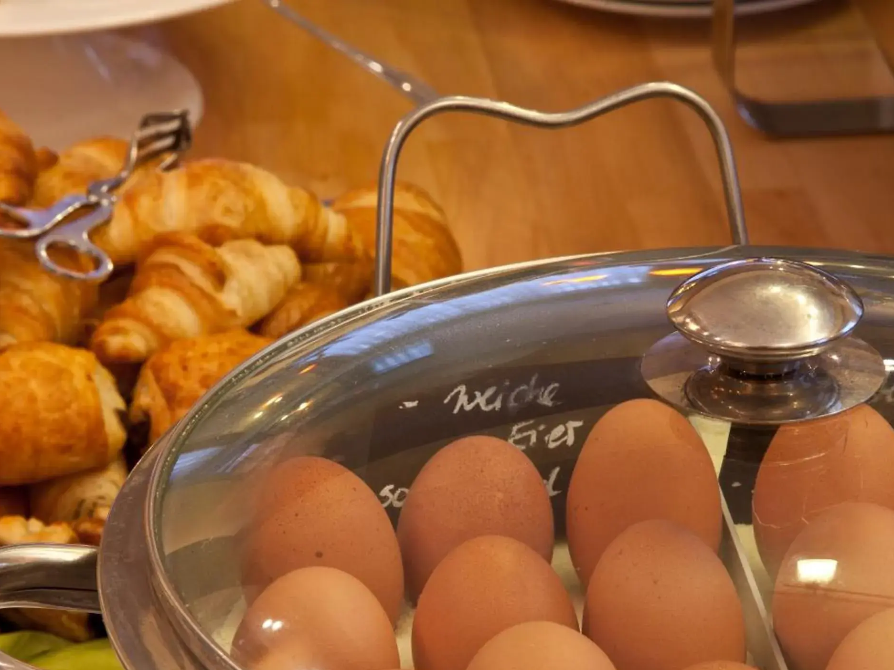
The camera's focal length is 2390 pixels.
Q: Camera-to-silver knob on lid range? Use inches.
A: It's 24.9 inches away.
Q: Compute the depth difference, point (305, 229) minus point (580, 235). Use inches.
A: Just about -8.7 inches.
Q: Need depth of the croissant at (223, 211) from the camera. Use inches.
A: Somewhere near 40.3 inches.
